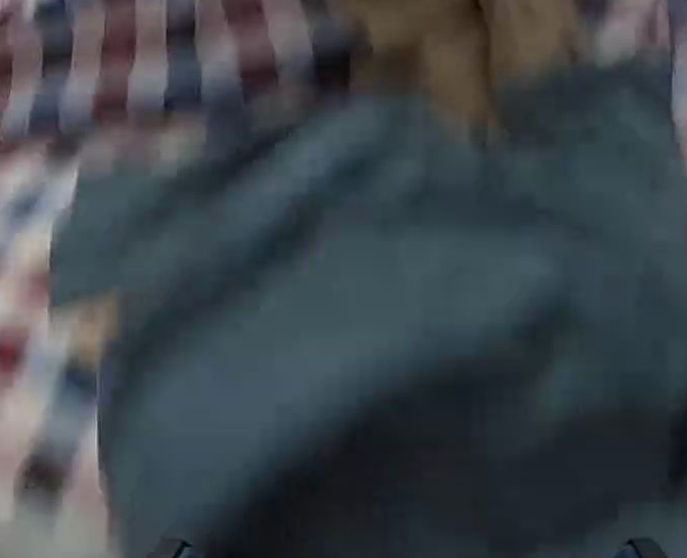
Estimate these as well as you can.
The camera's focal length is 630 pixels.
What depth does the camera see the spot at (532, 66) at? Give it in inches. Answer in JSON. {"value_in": 13.8}
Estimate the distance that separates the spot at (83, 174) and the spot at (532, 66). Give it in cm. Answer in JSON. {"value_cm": 27.1}
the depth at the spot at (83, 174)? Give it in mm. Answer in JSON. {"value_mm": 349}
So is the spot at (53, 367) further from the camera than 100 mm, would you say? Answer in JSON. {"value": true}
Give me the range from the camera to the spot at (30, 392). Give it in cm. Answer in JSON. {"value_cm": 25.7}
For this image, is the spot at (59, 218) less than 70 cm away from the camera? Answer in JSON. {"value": true}
